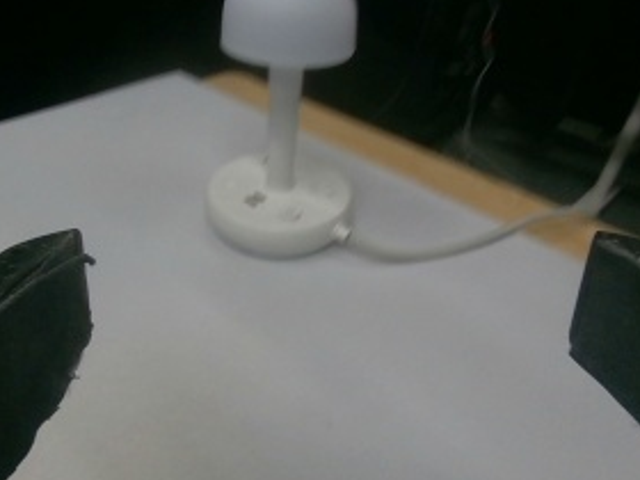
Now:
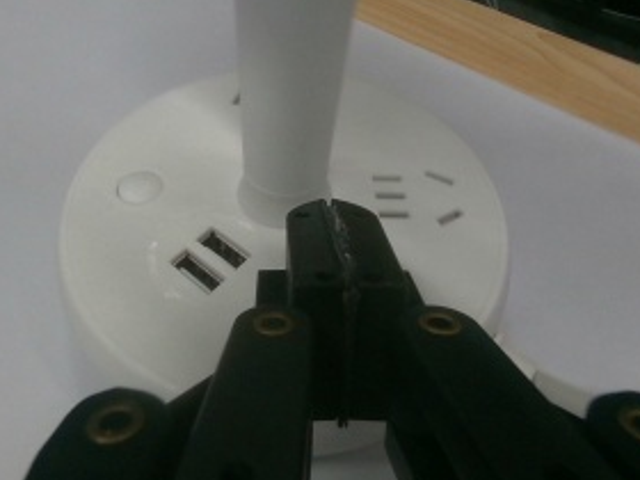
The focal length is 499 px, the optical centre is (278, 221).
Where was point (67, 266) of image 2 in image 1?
[211, 199]
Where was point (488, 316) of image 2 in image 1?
[336, 216]
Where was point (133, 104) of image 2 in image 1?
[219, 167]
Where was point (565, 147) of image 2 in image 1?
[397, 190]
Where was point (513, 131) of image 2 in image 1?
[377, 184]
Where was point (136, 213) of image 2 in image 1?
[231, 188]
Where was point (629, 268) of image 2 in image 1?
[407, 226]
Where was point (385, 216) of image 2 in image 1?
[310, 192]
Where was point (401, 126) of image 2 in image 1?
[321, 171]
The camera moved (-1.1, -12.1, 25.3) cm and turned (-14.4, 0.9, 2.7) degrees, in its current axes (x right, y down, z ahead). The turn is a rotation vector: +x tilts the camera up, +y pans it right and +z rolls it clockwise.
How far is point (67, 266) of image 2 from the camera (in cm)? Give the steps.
Same point in image 1: (211, 199)
Lens distortion: small
Corrected for the turn = (211, 199) rotated by (14.4, -0.9, -2.7) degrees = (196, 73)
Disparity in y = 73 − 266 = -193 px
Pixels from centre = 73 − 221 = -148 px
Depth = (focal length × move down − pixels from centre × move ahead) / disparity = (499 × (-12.1) − (-148) × 25.3) / (-193) = (-6037.9 − (-3744.4)) / (-193) = -2293.5 / (-193) = 11.9 cm
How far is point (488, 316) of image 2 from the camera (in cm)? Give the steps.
Same point in image 1: (336, 216)
Lens distortion: small
Corrected for the turn = (336, 216) rotated by (14.4, -0.9, -2.7) degrees = (327, 85)
Disparity in y = 85 − 316 = -231 px
Pixels from centre = 85 − 221 = -136 px
Depth = (focal length × move down − pixels from centre × move ahead) / disparity = (499 × (-12.1) − (-136) × 25.3) / (-231) = (-6037.9 − (-3440.8)) / (-231) = -2597.1 / (-231) = 11.2 cm
